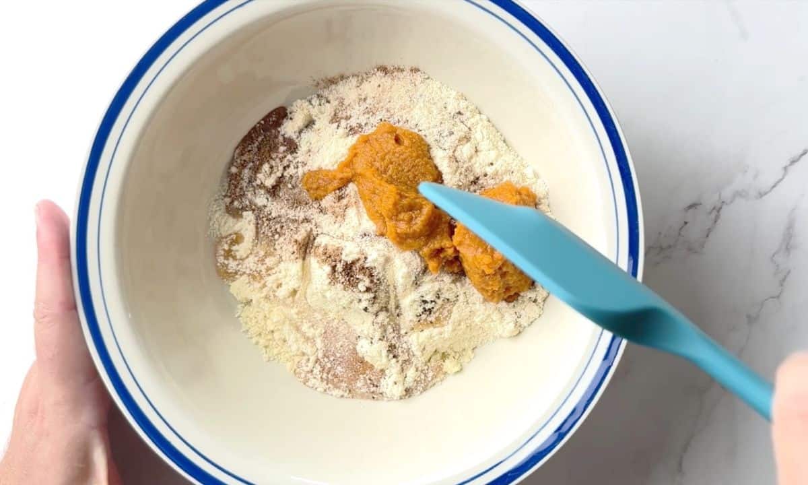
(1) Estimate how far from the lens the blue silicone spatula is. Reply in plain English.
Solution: The camera is 15.1 inches from the blue silicone spatula.
